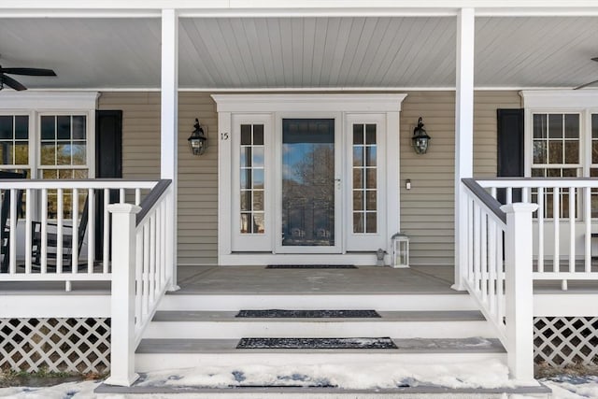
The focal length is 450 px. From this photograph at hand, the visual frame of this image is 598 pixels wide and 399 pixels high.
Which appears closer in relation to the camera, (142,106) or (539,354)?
(539,354)

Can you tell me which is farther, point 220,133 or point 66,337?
point 220,133

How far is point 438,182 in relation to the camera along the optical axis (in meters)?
5.80

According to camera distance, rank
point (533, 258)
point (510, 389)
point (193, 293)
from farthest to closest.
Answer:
point (533, 258) → point (193, 293) → point (510, 389)

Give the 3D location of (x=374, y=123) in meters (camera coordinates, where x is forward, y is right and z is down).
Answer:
(5.78, 0.96, -0.97)

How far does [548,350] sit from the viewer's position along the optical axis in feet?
12.5

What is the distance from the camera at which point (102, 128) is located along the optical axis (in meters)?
5.77

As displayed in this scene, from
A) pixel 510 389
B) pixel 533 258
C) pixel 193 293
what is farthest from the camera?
pixel 533 258

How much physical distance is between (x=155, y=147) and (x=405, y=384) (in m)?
4.44

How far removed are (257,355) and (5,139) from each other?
16.2 ft

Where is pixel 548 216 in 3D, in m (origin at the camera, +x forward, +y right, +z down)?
(5.87, 3.24, 0.22)

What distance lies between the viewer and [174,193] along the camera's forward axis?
3.63 metres

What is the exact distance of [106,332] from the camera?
371 cm

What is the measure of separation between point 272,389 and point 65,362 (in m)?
1.88

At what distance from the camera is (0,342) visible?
12.2 ft

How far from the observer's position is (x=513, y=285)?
2725mm

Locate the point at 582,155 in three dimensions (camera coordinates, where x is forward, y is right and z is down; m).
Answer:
(5.74, 3.59, -0.56)

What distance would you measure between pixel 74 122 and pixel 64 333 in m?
3.03

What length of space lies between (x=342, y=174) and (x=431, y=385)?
3.46 m

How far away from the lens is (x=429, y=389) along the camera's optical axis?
253 cm

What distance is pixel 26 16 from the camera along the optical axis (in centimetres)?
362

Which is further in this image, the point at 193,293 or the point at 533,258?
the point at 533,258

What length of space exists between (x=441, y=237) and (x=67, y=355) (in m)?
4.33
